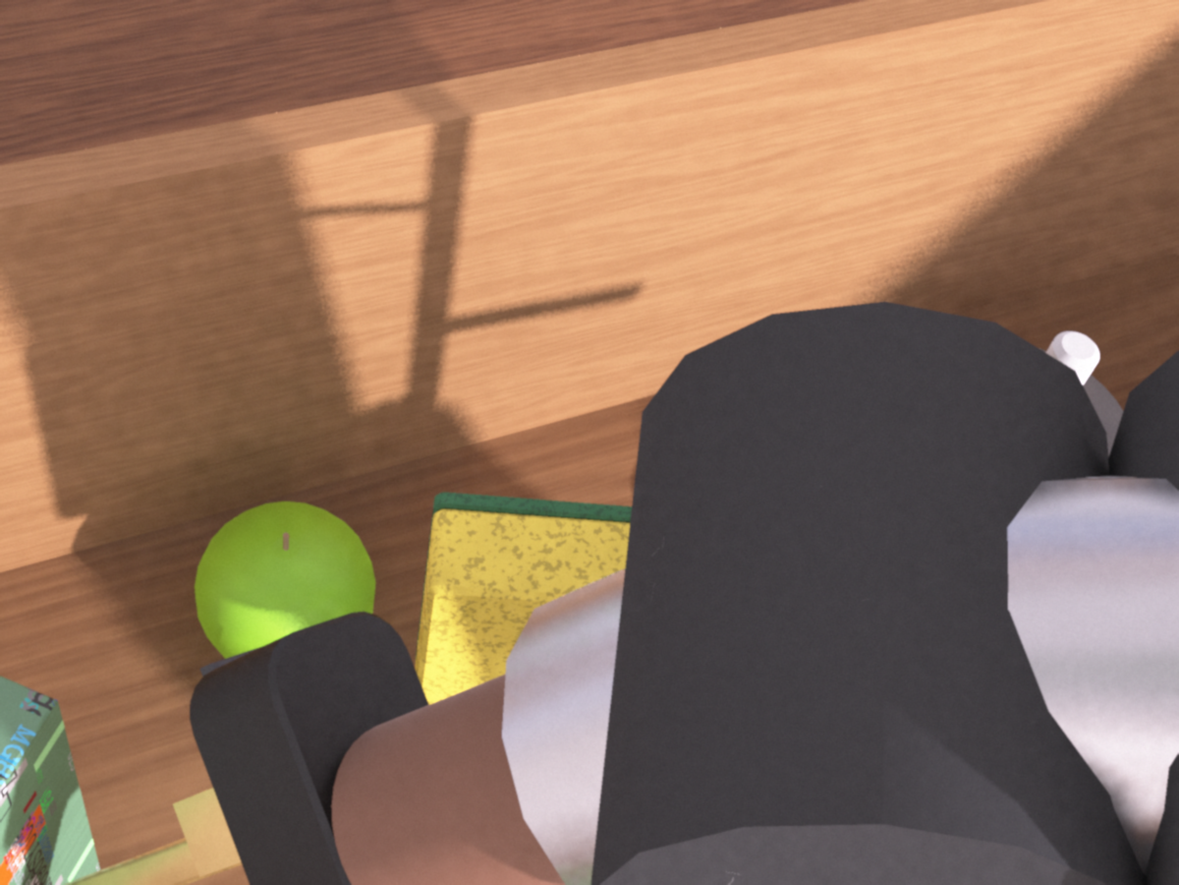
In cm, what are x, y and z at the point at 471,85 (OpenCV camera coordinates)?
(-4.5, -13.7, 63.8)

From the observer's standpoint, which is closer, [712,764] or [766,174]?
[712,764]

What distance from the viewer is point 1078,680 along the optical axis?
30.5cm

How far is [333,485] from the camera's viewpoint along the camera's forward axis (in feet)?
2.617

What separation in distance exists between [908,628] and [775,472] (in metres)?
0.045

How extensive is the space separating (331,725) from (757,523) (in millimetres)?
162

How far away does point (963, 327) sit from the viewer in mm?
352

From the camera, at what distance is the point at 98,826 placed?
2.254ft

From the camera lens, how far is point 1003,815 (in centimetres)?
28.8

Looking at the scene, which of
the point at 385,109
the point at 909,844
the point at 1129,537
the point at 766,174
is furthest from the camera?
the point at 766,174

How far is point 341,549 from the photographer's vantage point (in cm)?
70.4

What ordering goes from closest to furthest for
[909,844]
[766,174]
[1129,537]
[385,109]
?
[909,844]
[1129,537]
[385,109]
[766,174]

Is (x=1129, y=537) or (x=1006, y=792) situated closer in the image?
(x=1006, y=792)

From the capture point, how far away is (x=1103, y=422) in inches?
32.61

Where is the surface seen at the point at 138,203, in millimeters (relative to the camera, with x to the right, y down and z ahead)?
(-161, -85, 595)

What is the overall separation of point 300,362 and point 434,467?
0.398 feet

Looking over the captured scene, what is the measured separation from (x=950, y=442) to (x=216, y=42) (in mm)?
1745

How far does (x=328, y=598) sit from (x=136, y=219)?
180 mm

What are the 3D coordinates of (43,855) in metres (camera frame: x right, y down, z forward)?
(-0.178, 0.135, 0.545)

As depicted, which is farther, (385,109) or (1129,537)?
(385,109)

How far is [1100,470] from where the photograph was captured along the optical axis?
14.36 inches

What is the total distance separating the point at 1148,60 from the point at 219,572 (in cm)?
49.1

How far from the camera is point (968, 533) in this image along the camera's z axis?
0.321m
